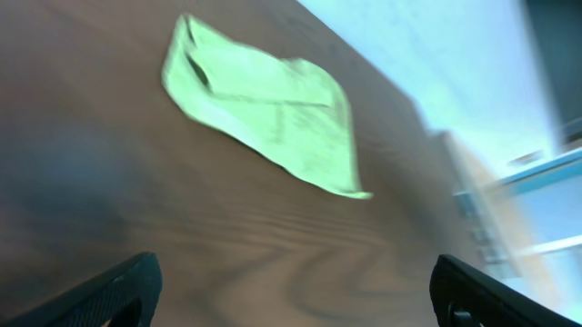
How big is the gap between the gripper tips and the cloth @ <271, 100>? A rough figure will do.
308 mm
